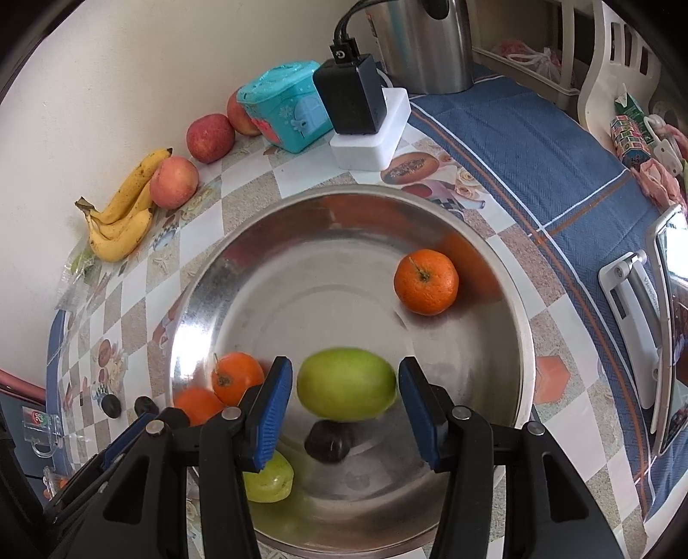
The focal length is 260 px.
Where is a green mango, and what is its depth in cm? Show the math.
Pixel: (340, 383)
Edges: (296, 384), (396, 384)
Size in pixels = 396 − 296 = 100 px
Real size ≈ 4.6 cm
Distance = focal length × real size ÷ size in pixels = 260 × 4.6 ÷ 100 = 12.0 cm
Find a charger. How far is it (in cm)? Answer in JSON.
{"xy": [347, 82], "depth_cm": 14.2}
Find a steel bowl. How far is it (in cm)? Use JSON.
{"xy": [299, 282], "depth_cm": 19.0}
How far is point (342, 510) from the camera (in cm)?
12.0
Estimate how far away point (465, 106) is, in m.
0.216
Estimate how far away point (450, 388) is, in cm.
13.4
